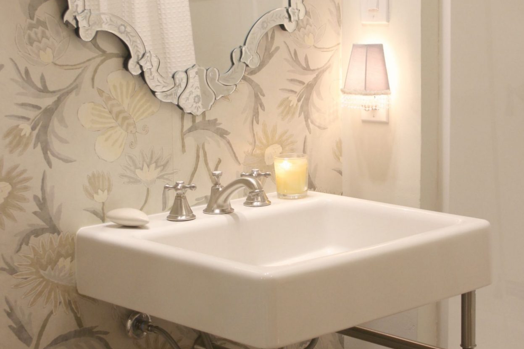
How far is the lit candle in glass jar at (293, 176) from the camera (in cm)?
205.7
